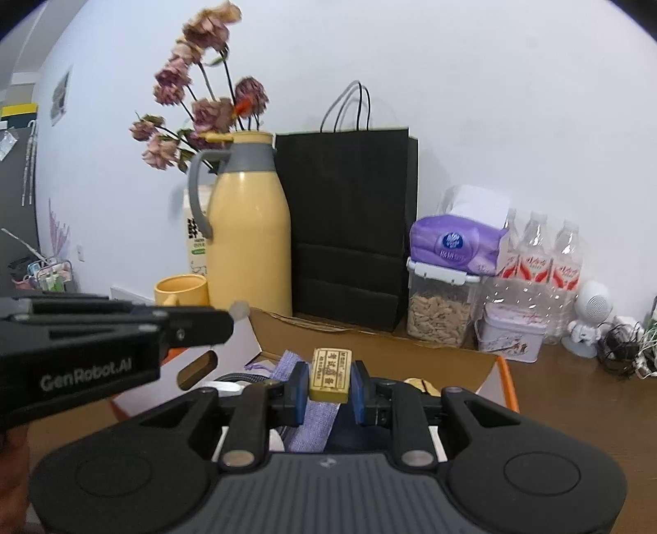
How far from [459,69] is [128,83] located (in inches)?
44.37

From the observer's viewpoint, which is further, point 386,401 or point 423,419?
point 386,401

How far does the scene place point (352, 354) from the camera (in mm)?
362

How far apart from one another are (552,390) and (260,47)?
0.901m

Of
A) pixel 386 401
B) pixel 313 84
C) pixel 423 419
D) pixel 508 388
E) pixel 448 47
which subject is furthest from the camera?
pixel 313 84

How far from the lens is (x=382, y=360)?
1.146 ft

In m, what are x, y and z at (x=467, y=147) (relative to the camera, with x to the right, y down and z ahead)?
(0.247, -0.267, 0.459)

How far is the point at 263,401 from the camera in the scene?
8.4 cm

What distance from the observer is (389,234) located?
459 mm

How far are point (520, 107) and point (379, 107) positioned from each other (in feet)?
0.888

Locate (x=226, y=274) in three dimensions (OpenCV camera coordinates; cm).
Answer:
(-15.2, -3.3, 43.3)

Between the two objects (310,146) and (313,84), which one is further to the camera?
(313,84)

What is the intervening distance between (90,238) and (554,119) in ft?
5.622

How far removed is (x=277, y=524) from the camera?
0.127ft

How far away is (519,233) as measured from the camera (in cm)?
45.7

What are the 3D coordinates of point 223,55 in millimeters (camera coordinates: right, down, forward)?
(-156, -355, 325)

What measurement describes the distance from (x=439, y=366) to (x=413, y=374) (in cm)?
3.3

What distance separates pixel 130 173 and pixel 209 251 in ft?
2.526

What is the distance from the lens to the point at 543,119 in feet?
1.235

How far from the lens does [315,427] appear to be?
0.891 ft

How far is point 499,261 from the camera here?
0.377 metres

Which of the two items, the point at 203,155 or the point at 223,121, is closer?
the point at 203,155

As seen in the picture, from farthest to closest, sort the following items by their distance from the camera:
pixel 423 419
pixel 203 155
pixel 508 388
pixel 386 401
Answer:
pixel 203 155 > pixel 508 388 > pixel 386 401 > pixel 423 419
